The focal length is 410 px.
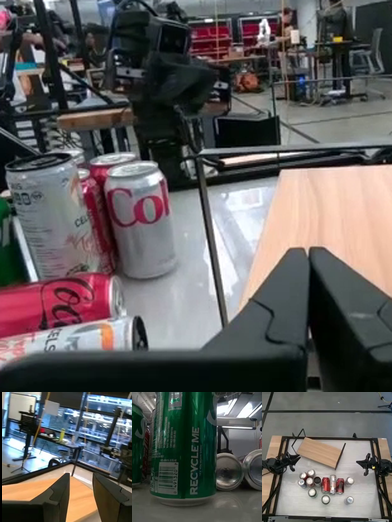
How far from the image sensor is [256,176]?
814 millimetres

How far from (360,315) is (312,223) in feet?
1.23

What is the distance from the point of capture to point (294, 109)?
4625mm

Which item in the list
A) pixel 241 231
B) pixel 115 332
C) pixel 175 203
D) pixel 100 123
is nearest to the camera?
pixel 115 332

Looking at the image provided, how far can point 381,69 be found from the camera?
13.755 feet

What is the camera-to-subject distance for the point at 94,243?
445mm

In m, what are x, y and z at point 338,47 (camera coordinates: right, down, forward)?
(1.541, -1.617, 4.296)

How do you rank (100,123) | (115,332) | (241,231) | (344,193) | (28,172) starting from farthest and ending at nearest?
(100,123)
(241,231)
(344,193)
(28,172)
(115,332)

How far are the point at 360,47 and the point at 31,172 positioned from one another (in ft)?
14.93

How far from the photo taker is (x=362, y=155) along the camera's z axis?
0.76 metres

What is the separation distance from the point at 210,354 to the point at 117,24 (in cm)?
64.7

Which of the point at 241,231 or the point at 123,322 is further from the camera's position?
the point at 241,231

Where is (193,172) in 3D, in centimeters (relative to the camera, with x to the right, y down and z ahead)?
(0.0, -4.4, 79.0)

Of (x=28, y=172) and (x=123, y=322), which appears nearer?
(x=123, y=322)

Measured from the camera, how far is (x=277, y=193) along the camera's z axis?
1.737ft

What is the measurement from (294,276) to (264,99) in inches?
174.28

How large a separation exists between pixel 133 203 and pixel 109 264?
8.6cm

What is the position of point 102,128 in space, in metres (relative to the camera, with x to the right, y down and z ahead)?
(-0.354, -0.264, 1.703)

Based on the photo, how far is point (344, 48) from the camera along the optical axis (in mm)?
4277

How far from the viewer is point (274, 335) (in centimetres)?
6.0

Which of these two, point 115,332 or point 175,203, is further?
point 175,203

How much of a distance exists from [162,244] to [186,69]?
0.23 m

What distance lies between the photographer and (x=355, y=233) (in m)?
0.39
